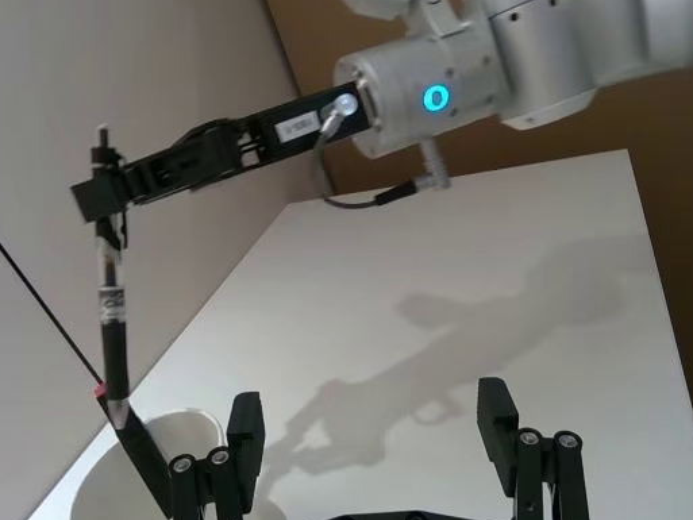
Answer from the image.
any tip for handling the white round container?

Grip the rim gently, keep it upright.

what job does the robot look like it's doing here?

It looks like a pick-and-place job around the round container.

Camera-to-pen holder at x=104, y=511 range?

31.2 centimeters, roughly.

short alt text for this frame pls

A silver robot arm with a black gripper reaches over a white surface, casting a shadow.

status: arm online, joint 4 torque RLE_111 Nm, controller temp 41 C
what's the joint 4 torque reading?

Joint 4 torque is RLE_111 Nm.

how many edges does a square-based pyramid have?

8 edges

